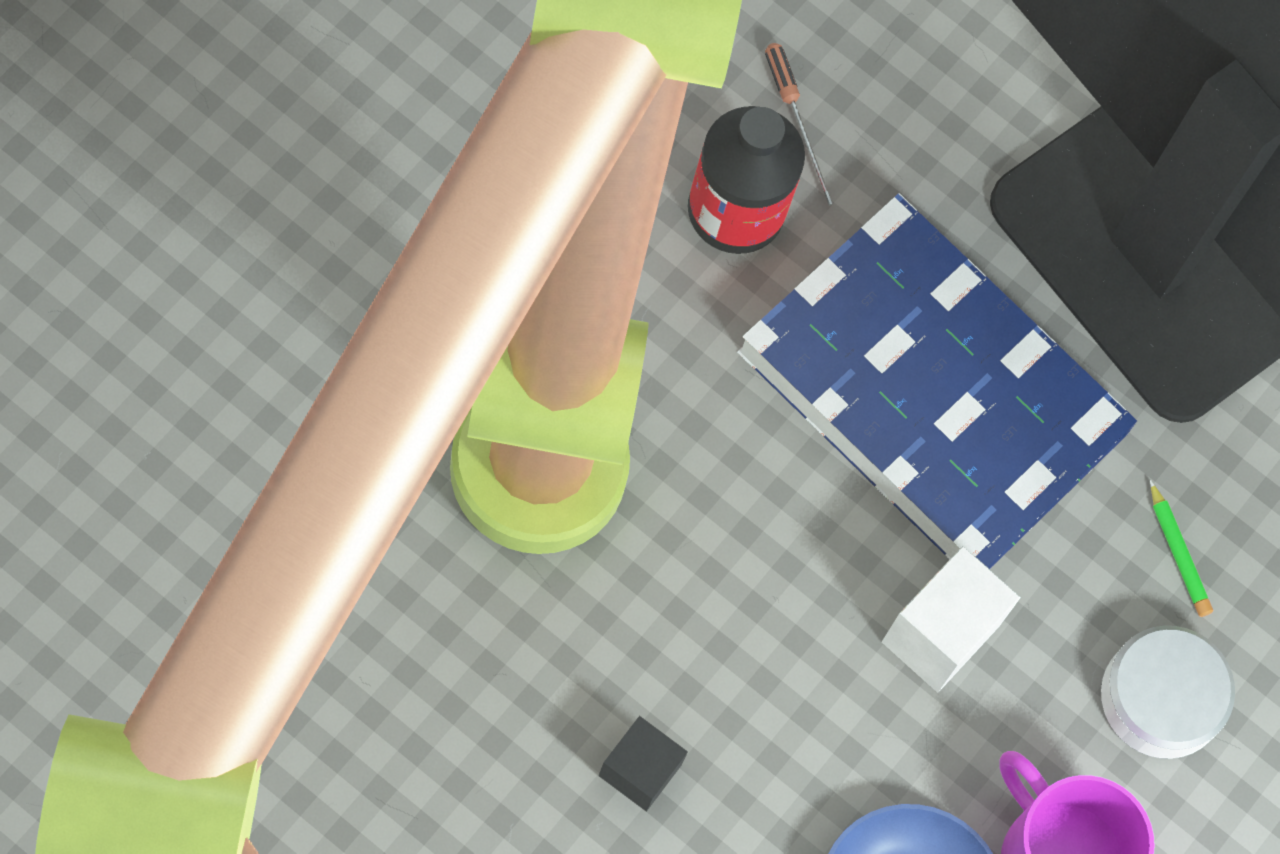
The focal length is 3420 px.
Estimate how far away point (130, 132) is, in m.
2.37
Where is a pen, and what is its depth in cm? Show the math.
Location: (1181, 553)
Edge pixels: (1150, 481), (1206, 615)
Size in the image = √((1206 - 1150)² + (615 - 481)²) = 145 px
Physical size ≈ 10.0 cm
Distance from the camera = focal length × physical size / size in the image = 3420 × 10.0 / 145 = 235.9 cm
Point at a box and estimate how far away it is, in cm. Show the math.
Location: (950, 619)
Edge pixels: (920, 591), (980, 646)
Size in the image = √((980 - 920)² + (646 - 591)²) = 81 px
Physical size ≈ 5.3 cm
Distance from the camera = focal length × physical size / size in the image = 3420 × 5.3 / 81 = 223.8 cm
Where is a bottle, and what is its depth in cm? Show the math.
Location: (745, 179)
Edge pixels: (698, 163), (793, 195)
Size in the image = √((793 - 698)² + (195 - 163)²) = 100 px
Physical size ≈ 6.8 cm
Distance from the camera = focal length × physical size / size in the image = 3420 × 6.8 / 100 = 232.6 cm
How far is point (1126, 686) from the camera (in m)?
2.27
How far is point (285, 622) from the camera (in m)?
1.70
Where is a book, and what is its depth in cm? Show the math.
Location: (936, 385)
Edge pixels: (817, 269), (1056, 503)
Size in the image = √((1056 - 817)² + (503 - 269)²) = 334 px
Physical size ≈ 22.9 cm
Distance from the camera = focal length × physical size / size in the image = 3420 × 22.9 / 334 = 234.5 cm
